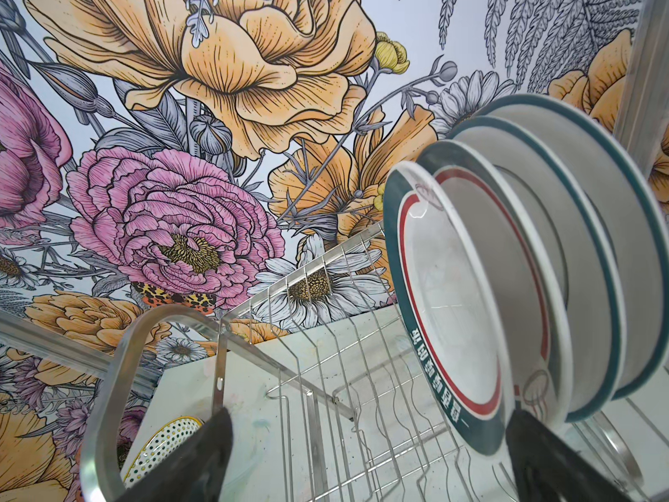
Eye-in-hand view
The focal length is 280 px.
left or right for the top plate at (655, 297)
Right
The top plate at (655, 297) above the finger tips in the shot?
Yes
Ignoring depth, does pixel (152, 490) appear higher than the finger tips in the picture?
No
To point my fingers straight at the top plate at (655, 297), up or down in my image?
Up
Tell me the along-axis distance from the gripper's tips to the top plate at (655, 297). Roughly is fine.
About 0.03 m
